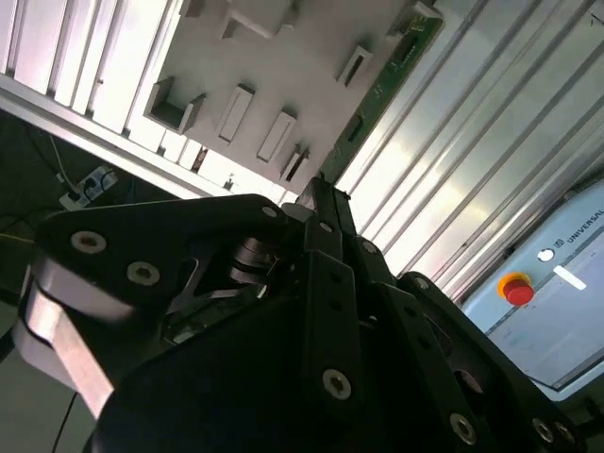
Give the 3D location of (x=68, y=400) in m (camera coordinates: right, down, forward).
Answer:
(-0.908, 0.693, 1.446)

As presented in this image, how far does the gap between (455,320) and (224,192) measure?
34.4 cm

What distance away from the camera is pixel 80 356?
68 mm

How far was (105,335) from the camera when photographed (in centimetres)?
7.0

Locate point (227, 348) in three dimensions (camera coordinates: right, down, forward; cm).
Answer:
(-1.4, 2.4, 7.0)

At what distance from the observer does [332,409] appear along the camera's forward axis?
6.1 cm

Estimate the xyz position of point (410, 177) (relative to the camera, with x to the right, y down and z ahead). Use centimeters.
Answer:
(11.9, -5.0, 40.7)

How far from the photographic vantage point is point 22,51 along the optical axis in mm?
357

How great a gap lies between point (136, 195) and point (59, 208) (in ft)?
1.055

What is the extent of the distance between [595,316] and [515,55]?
336mm

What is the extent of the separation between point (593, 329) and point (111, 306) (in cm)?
58.0

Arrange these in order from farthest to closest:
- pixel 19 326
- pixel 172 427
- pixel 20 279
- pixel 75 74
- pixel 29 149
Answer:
pixel 20 279, pixel 29 149, pixel 75 74, pixel 19 326, pixel 172 427

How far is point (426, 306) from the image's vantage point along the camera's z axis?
11.6 centimetres

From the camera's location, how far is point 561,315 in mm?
454

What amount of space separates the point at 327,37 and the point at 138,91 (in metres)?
0.193

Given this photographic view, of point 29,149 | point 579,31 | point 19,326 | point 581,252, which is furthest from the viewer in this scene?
point 29,149

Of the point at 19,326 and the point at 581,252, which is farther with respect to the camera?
the point at 581,252

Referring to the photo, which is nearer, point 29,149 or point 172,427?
point 172,427

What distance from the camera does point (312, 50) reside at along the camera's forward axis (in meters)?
0.342

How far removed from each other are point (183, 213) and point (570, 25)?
1.311ft

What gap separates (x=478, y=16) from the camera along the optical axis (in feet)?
1.084

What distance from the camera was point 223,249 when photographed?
106 mm

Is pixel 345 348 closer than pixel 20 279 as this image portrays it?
Yes
